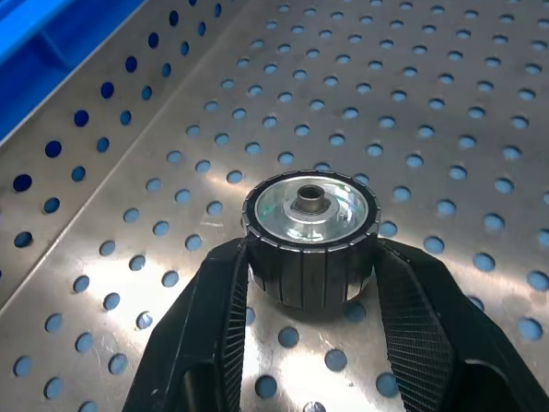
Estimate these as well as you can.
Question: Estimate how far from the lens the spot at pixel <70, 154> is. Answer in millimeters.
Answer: 136 mm.

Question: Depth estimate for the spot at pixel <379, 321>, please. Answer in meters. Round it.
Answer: 0.11 m.

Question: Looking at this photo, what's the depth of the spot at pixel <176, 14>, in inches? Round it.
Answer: 6 in.

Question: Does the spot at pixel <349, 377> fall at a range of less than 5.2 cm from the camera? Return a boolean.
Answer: False

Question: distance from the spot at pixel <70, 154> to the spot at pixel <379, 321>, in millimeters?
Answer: 126 mm.

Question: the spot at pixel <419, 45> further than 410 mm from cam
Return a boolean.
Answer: False

